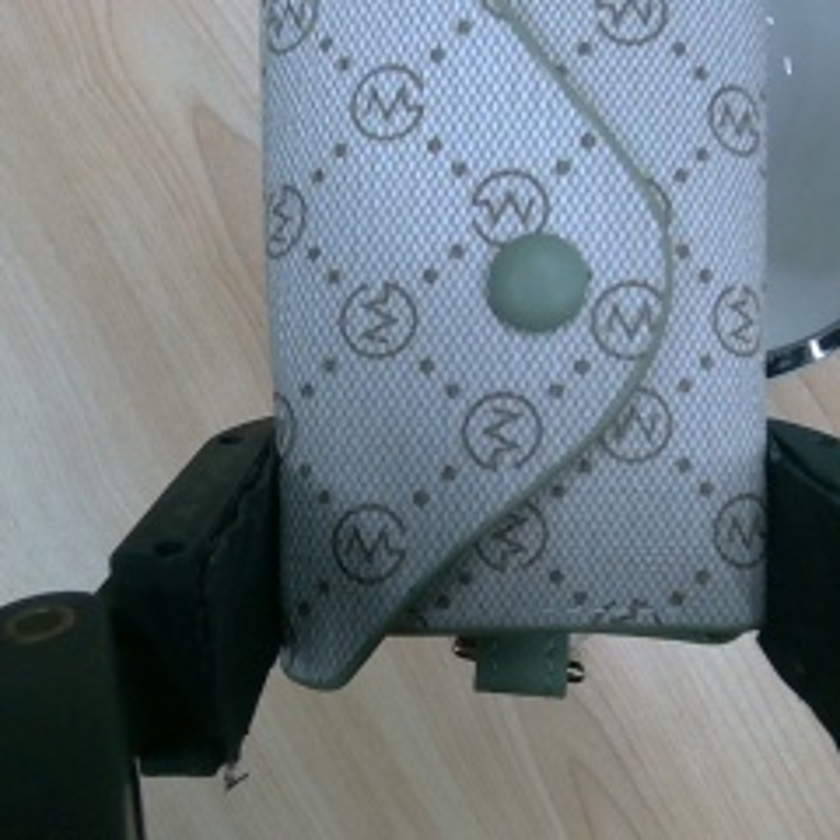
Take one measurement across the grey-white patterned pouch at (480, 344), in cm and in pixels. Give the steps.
True size ≈ 5.4 cm
Endpoints: (274, 344), (757, 344)
Size in pixels = 757 − 274 = 483 px
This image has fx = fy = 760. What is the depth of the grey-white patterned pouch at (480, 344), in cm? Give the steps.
Distance from the camera = focal length × true size ÷ size in pixels = 760 × 5.4 ÷ 483 = 8.5 cm
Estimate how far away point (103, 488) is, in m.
0.215
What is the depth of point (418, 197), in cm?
8.1
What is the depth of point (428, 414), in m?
0.083
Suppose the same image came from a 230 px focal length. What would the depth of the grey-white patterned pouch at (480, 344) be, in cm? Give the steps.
Distance from the camera = focal length × true size ÷ size in pixels = 230 × 5.4 ÷ 483 = 2.6 cm
